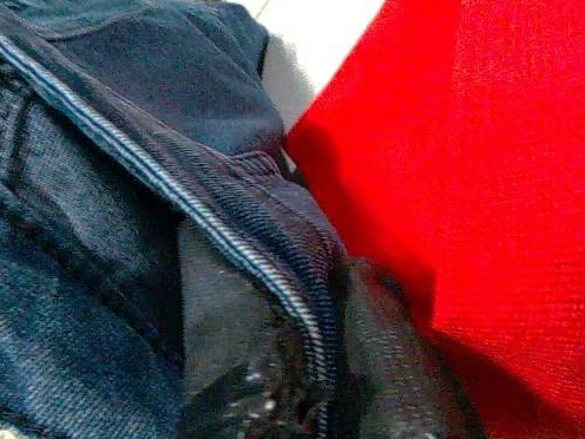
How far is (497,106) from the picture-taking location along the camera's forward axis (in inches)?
3.16

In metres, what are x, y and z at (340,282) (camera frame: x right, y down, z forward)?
(0.008, 0.011, 0.079)

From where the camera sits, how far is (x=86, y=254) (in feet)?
0.298

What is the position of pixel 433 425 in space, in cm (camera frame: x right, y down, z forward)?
(1.7, 2.5, 5.7)

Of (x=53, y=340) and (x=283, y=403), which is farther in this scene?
(x=53, y=340)

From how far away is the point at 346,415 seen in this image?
6.5 cm

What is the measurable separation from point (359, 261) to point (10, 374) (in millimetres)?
62

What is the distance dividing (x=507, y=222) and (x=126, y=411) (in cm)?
6.9

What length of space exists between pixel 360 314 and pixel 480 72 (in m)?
0.048

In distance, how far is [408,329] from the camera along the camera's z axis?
7.1cm

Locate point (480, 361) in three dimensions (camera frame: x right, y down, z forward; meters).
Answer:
(0.030, 0.023, 0.078)

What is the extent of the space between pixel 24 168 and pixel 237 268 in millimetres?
54

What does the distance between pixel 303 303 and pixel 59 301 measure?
4.6 centimetres

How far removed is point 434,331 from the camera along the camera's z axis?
7.9 centimetres

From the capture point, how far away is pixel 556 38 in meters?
0.076

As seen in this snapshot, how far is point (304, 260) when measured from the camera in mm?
81

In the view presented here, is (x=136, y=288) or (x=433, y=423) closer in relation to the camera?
(x=433, y=423)

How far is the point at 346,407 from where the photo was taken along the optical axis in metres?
0.065

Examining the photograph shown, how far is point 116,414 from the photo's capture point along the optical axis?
78 millimetres

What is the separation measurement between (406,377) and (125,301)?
0.179 ft

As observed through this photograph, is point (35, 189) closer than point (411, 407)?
No
